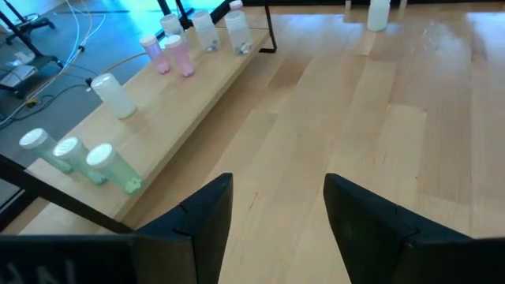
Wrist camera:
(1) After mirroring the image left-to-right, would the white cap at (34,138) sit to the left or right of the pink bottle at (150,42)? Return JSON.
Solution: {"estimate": "right"}
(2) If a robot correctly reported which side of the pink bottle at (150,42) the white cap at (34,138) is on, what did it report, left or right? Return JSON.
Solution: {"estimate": "left"}
